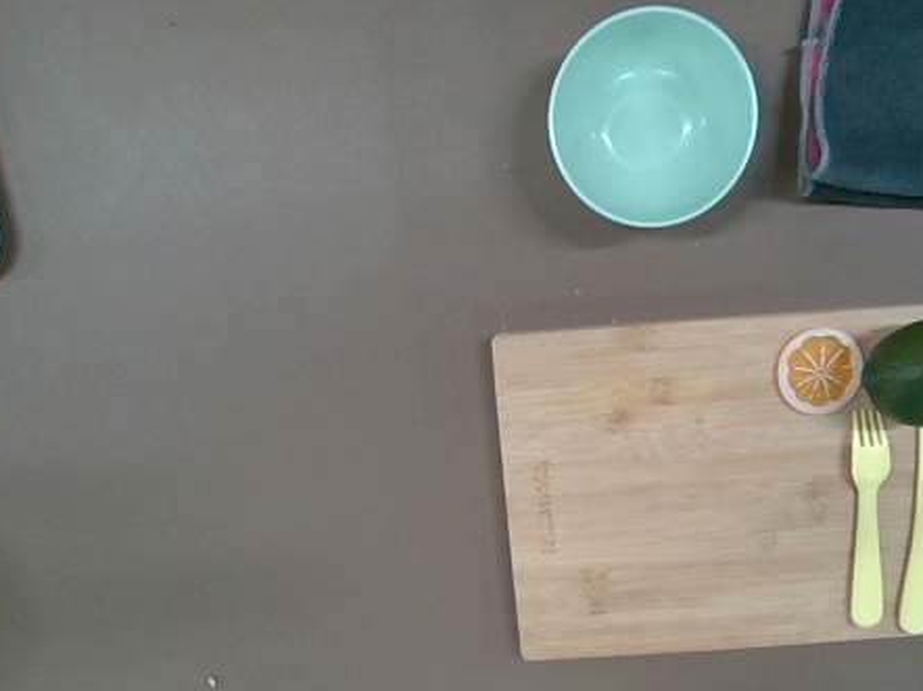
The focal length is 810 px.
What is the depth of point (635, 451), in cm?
55.1
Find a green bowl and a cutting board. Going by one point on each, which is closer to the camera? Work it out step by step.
Green bowl: at (654, 101), depth ≈ 49.3 cm
Cutting board: at (681, 508), depth ≈ 56.0 cm
Compare the depths: 49.3 < 56.0
Closer to the camera: green bowl
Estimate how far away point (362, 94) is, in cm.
51.2
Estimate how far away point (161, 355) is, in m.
0.56
